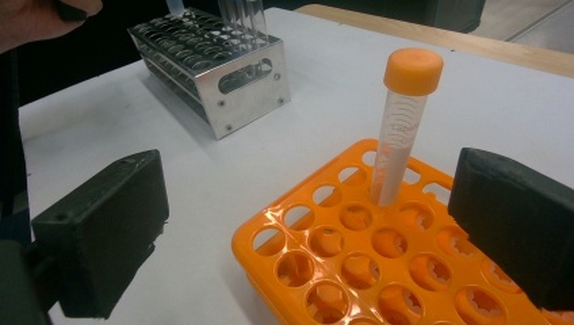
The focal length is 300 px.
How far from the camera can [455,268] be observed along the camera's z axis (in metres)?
0.13

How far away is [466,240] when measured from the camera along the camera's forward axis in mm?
145

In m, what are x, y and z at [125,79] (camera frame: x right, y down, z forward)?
(-0.257, -0.132, 0.466)

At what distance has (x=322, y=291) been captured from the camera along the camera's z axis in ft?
0.46

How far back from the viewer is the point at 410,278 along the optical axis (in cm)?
13.4

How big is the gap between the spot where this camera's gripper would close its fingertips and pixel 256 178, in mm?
159

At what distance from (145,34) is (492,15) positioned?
2.49 metres

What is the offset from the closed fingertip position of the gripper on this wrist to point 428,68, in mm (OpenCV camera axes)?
(45, -42, -2)

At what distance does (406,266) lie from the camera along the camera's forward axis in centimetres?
13.8

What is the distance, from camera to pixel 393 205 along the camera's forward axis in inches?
6.51

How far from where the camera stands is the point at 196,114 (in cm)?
35.9

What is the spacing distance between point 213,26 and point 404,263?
1.132 ft

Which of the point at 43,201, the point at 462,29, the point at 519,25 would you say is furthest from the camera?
the point at 519,25

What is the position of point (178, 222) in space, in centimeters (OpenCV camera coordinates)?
(-9.0, 5.0, 24.3)

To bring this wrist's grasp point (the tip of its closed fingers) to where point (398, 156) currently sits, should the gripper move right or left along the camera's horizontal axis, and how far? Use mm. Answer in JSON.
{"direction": "right", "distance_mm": 45}

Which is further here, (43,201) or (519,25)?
(519,25)

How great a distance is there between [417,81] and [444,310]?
95 mm

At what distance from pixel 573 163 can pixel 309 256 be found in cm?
22.8

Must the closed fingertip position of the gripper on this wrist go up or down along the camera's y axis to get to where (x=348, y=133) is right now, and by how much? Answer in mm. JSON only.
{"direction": "up", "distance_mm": 35}

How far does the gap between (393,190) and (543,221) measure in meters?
0.10

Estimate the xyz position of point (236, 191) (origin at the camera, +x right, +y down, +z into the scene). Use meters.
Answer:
(-0.044, 0.026, 0.258)

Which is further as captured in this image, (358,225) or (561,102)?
(561,102)

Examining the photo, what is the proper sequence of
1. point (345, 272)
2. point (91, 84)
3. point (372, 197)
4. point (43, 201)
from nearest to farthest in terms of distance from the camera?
1. point (345, 272)
2. point (372, 197)
3. point (43, 201)
4. point (91, 84)

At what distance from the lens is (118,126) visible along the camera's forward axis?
1.203 feet

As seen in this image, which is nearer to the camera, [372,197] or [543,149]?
[372,197]

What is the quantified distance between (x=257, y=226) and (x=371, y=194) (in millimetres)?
67

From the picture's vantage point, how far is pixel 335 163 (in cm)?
19.6
